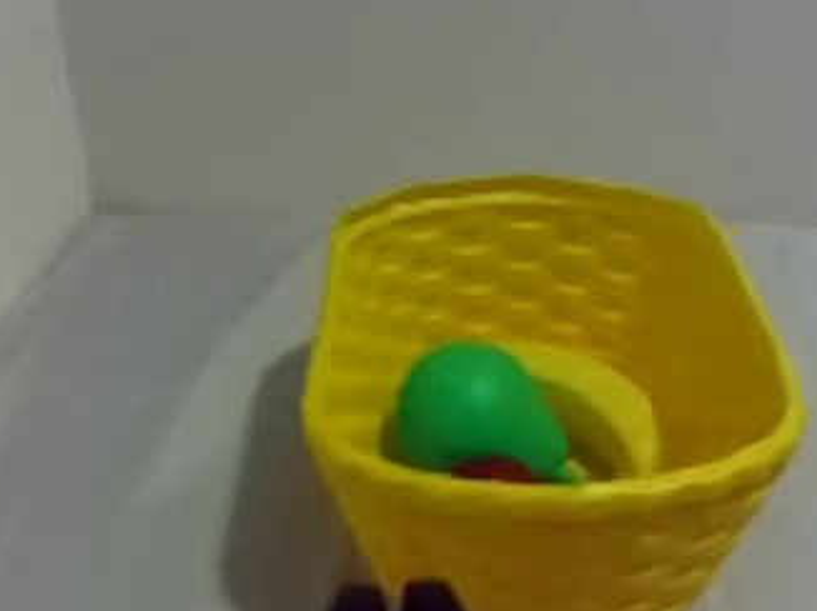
Question: Tell me how wide the green fruit is. Answer in m.
Answer: 0.075 m.

Question: For this image, determine the depth of the basket. Answer in m.
Answer: 0.505 m.

